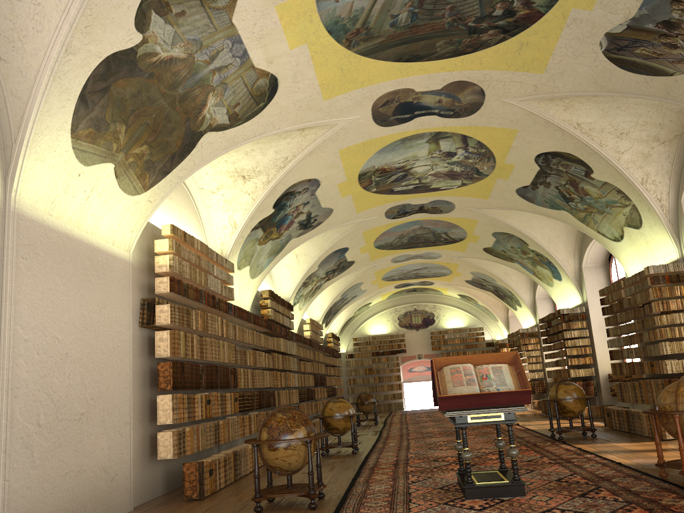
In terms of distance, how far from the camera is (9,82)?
699 cm

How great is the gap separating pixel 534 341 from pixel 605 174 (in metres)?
15.8

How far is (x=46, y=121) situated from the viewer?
286 inches

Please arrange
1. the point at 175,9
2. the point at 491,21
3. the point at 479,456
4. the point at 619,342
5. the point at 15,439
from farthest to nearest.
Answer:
the point at 619,342 → the point at 479,456 → the point at 491,21 → the point at 175,9 → the point at 15,439

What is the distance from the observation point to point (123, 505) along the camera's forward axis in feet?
29.8

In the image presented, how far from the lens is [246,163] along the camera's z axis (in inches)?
527

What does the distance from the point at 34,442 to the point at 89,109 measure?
4256mm

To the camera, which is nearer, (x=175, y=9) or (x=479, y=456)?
(x=175, y=9)

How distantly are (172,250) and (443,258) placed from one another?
1944cm

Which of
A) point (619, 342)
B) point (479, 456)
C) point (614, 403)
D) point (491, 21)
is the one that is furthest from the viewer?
point (614, 403)

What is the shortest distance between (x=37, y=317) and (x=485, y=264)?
23.4 meters

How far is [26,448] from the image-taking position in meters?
6.94

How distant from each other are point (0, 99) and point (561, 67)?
9.16 m

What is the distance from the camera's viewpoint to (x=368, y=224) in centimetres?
2108

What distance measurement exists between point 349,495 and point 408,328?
30482 mm

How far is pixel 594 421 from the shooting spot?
19016 mm

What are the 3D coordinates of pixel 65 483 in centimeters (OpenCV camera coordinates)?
(-357, 279, 765)

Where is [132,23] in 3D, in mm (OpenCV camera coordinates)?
(-2608, -3055, 7375)

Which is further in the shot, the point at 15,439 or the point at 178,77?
the point at 178,77

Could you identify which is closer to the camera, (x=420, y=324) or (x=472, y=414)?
(x=472, y=414)

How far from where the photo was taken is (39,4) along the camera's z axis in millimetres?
6613

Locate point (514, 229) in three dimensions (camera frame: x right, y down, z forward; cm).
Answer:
(615, -138, 2108)

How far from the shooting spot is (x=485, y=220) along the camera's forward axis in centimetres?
2115
